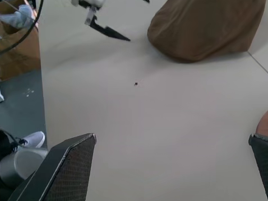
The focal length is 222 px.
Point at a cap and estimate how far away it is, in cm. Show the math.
Pixel: (208, 21)
Endpoints: (149, 25), (258, 25)
Apparent size = 258 - 149 = 109 px
Real size ≈ 20.4 cm
Distance from the camera = focal length · real size / apparent size = 222 · 20.4 / 109 = 41.5 cm
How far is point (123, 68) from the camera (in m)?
0.415
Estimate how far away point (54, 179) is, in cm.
6.3
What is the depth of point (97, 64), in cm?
42.6
